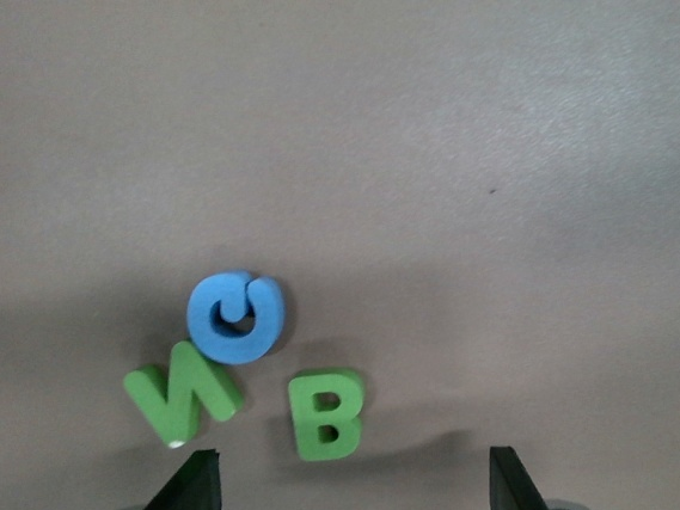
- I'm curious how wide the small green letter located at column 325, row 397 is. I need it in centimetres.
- Close to 2.3 centimetres.
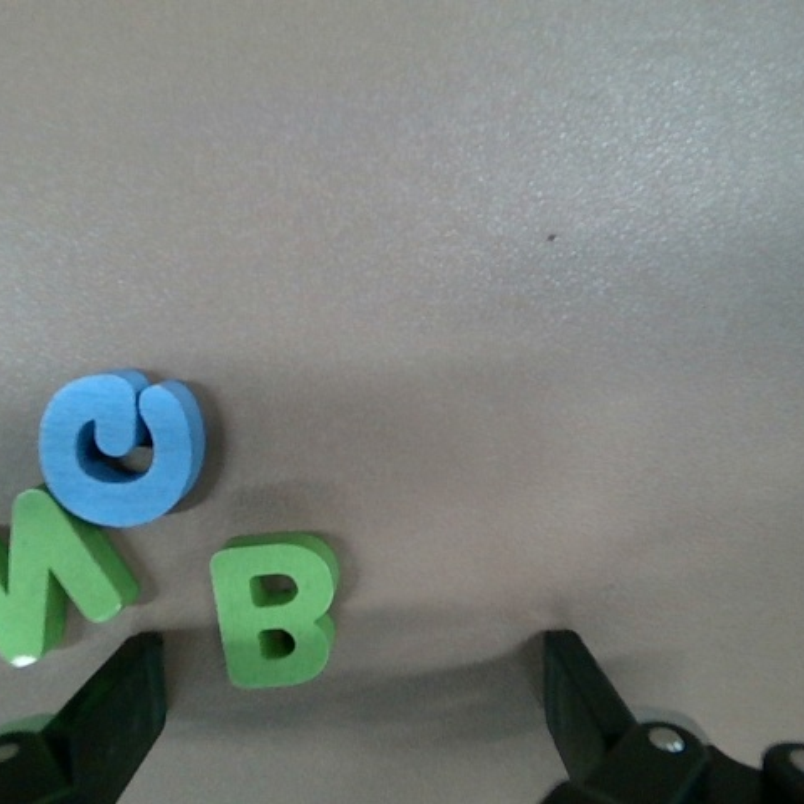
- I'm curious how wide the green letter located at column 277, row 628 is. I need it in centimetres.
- Close to 2.3 centimetres.
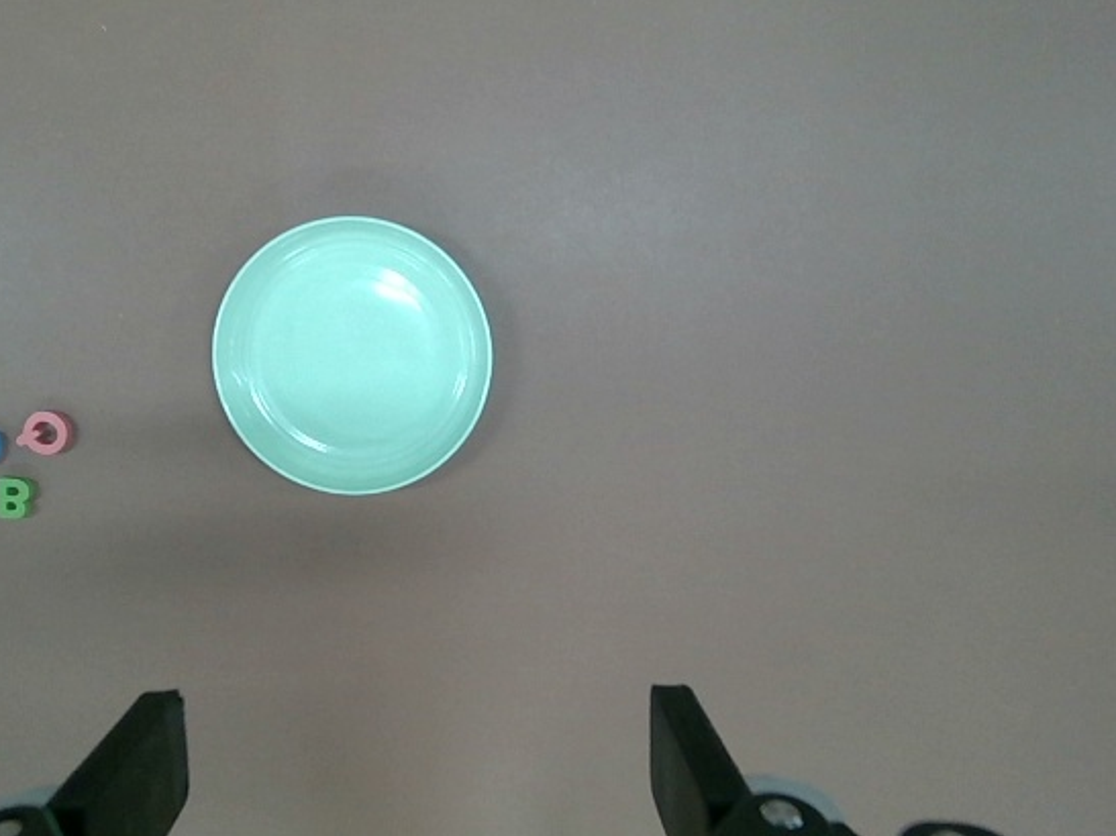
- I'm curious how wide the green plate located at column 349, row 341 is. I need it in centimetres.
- Close to 19.8 centimetres.
